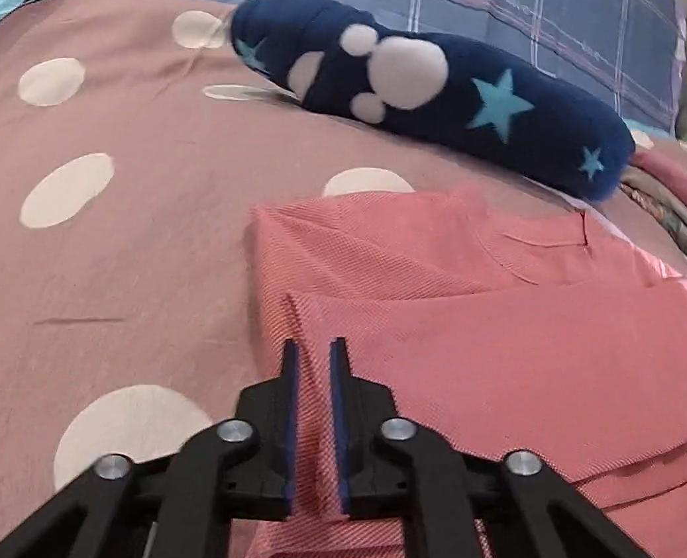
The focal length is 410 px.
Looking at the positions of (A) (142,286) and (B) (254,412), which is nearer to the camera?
(B) (254,412)

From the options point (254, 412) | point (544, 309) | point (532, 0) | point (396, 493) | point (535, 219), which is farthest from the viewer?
point (532, 0)

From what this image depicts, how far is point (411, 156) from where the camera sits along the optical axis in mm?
289

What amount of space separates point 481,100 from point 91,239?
0.927 ft

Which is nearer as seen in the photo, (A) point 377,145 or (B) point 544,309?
(B) point 544,309

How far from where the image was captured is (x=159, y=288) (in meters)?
0.174

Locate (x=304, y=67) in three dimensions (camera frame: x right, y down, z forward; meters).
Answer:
(-0.030, -0.172, 0.299)

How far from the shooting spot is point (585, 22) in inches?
29.08

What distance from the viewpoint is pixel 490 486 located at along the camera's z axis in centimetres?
7.3

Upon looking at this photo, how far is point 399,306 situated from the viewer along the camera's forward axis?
0.193 metres

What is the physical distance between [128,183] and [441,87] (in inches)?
9.16

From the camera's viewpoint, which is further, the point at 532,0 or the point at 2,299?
the point at 532,0

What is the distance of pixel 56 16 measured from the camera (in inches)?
11.63

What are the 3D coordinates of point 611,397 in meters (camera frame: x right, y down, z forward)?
(0.158, 0.072, 0.194)

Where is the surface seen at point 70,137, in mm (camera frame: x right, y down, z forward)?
(-202, -102, 239)

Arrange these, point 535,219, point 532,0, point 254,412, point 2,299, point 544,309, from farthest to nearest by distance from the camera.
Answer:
point 532,0, point 535,219, point 544,309, point 2,299, point 254,412

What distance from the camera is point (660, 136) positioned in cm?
72.7

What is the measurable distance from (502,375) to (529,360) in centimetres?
2.3

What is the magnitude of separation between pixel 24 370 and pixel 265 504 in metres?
0.136

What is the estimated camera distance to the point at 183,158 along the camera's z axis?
0.773ft

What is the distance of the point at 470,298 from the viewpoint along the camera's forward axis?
0.689ft

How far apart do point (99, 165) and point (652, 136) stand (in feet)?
3.447

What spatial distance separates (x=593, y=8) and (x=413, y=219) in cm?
102.0
